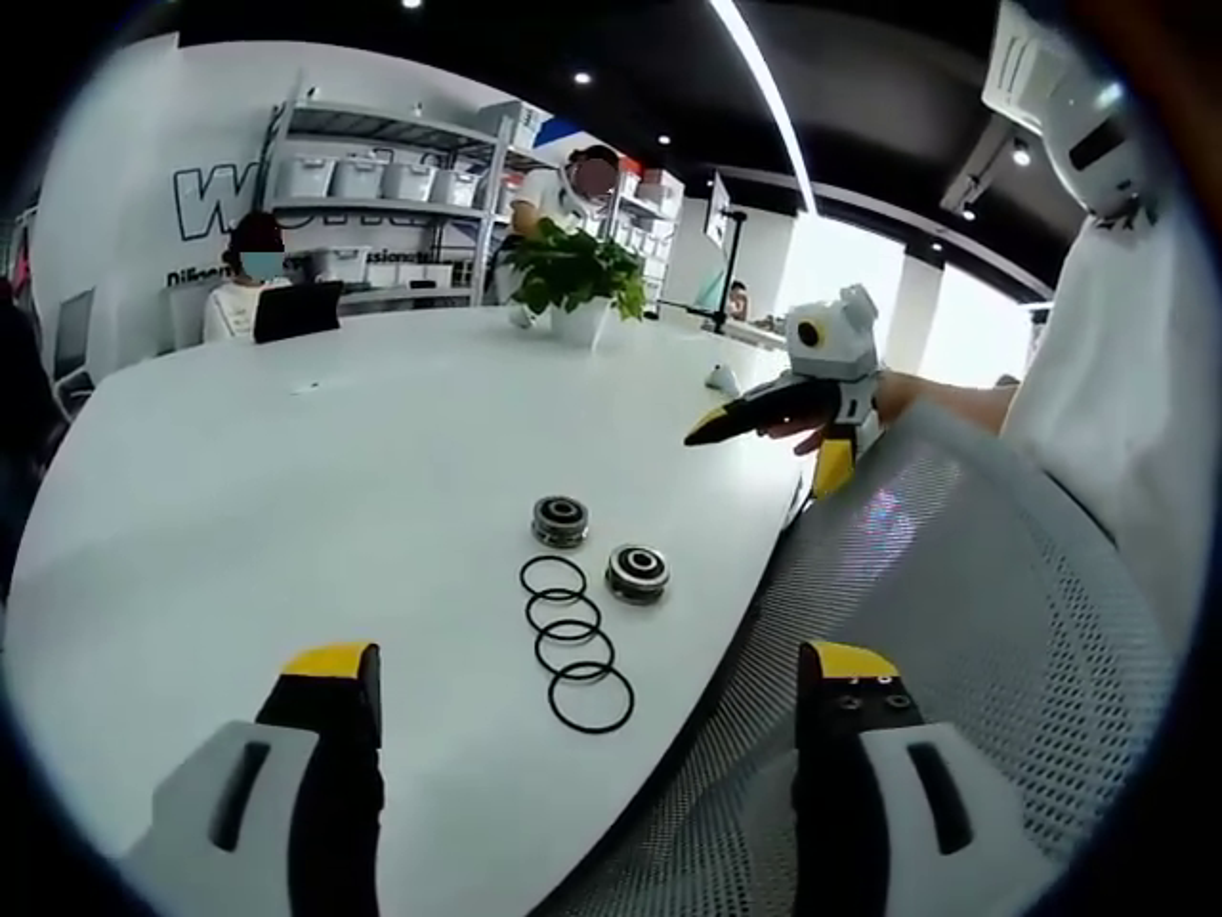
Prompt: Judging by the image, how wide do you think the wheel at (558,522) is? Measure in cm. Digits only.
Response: 4.1

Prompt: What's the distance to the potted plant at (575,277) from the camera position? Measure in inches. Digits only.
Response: 33.7

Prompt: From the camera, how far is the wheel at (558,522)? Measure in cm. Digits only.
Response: 27.9

